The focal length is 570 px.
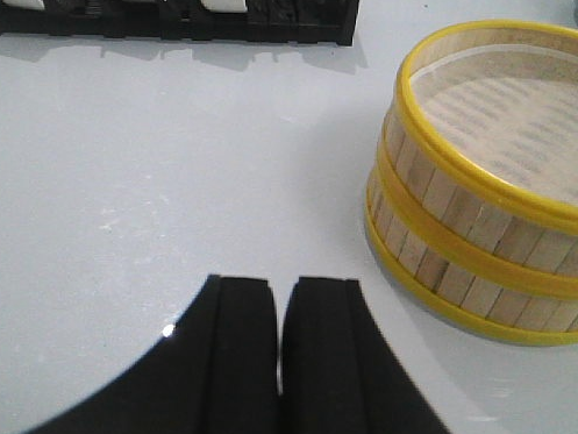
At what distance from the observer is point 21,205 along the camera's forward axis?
447 mm

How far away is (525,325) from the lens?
0.390m

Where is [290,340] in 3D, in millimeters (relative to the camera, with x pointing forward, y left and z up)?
(101, 0, -22)

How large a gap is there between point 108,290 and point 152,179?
0.374ft

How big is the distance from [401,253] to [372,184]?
63 millimetres

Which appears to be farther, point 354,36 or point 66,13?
point 354,36

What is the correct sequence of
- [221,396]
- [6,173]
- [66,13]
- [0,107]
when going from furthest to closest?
1. [66,13]
2. [0,107]
3. [6,173]
4. [221,396]

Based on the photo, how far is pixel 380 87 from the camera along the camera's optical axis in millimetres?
602

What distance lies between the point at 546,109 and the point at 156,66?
37.9 centimetres

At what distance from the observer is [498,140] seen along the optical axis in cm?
40.6

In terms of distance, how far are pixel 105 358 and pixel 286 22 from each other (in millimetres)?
422

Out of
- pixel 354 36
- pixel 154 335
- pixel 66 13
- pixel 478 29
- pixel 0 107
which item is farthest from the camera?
pixel 354 36

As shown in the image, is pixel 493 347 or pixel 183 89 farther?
pixel 183 89

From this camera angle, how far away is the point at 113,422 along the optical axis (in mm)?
71

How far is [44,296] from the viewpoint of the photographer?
1.296ft

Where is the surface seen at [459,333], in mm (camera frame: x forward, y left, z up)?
(407, -120, -81)

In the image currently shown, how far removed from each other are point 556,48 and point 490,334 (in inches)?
9.28

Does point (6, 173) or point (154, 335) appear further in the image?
point (6, 173)

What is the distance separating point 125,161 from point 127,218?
0.068 m

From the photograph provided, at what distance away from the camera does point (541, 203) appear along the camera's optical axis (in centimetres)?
31.4

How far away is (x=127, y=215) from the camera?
0.449 meters

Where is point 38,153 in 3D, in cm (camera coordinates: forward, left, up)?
(49.0, 21.6, 5.5)

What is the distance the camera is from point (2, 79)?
55.7 cm
